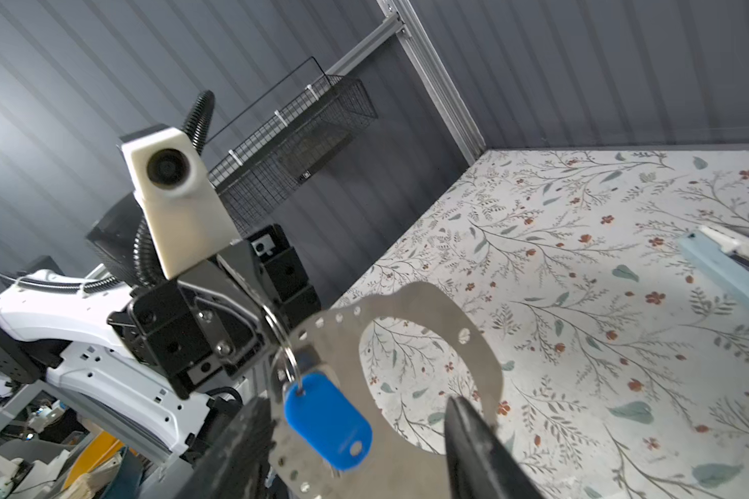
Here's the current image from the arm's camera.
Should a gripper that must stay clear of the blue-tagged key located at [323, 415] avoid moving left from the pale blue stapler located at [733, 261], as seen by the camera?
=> yes
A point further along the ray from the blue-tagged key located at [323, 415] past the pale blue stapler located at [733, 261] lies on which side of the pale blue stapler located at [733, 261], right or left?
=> right
